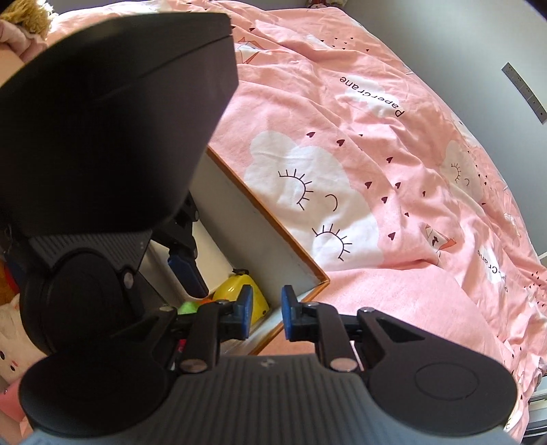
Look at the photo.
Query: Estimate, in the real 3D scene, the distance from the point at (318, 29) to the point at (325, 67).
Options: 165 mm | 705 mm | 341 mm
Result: 341 mm
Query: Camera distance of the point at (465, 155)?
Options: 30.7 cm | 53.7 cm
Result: 53.7 cm
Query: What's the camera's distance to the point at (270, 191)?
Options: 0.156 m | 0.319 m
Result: 0.319 m
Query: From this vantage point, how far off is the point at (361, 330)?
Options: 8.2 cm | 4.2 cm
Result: 8.2 cm
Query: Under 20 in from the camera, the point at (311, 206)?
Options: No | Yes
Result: Yes
